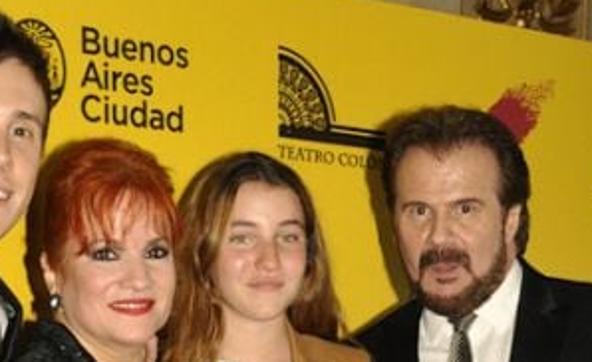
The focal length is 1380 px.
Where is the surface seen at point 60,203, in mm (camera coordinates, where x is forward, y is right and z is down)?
(2587, -444, 43)

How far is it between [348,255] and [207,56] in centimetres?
78

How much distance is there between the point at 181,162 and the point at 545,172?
1.47 meters

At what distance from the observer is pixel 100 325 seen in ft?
8.36

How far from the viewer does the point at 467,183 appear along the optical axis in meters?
3.33

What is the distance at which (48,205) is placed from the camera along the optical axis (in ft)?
8.63

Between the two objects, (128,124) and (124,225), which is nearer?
(124,225)

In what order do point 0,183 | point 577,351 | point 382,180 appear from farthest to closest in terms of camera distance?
1. point 382,180
2. point 577,351
3. point 0,183

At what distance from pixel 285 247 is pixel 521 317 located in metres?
0.67

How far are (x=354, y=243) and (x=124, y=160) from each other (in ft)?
5.15

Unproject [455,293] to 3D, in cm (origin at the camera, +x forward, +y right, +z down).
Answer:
(328, 37, 26)

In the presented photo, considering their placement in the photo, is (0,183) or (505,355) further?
(505,355)

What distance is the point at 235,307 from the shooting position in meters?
2.96

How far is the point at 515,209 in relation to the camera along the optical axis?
134 inches

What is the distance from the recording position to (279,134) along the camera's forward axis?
12.7 feet

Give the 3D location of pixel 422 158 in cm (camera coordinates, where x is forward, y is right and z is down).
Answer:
(336, 30, -6)

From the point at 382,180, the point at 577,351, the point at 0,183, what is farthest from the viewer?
the point at 382,180

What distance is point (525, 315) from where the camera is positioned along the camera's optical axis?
3.32 metres

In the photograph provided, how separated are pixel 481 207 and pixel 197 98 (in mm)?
836

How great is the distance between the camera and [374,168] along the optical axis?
13.6 feet

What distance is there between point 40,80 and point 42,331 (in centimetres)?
47

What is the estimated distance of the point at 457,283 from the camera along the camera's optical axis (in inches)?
129
